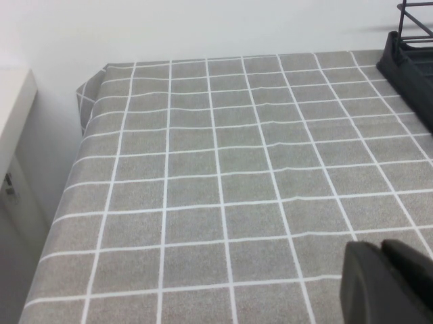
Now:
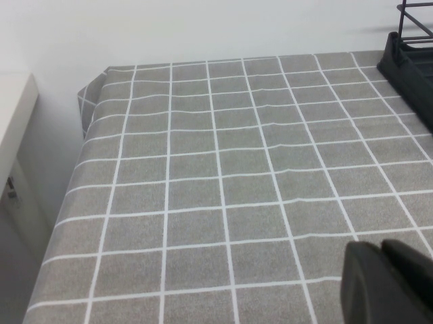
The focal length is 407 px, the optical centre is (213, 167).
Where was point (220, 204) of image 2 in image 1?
[218, 202]
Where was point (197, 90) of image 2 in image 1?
[197, 87]
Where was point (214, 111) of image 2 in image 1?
[214, 108]
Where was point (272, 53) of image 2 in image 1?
[271, 52]
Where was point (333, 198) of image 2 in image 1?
[332, 196]
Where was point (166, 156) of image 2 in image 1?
[165, 153]
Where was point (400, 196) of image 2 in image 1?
[399, 195]
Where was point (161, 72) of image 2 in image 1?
[160, 69]
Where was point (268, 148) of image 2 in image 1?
[267, 147]
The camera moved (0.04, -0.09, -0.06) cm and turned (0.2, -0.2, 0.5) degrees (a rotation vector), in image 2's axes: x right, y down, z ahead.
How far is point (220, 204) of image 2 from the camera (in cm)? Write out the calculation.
Same point in image 1: (218, 202)
Lens distortion: small
With the camera's turn undone = (218, 202) rotated by (-0.2, 0.2, -0.5) degrees = (220, 203)
Parallax in y = 203 - 204 = -1 px, too small to triangulate
Depth ≈ 34.7 cm
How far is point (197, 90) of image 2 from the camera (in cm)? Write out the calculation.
Same point in image 1: (197, 87)
Lens distortion: small
With the camera's turn undone = (197, 87) rotated by (-0.2, 0.2, -0.5) degrees = (198, 89)
Parallax in x = 198 - 197 = 1 px, too small to triangulate
Depth ≈ 52.6 cm
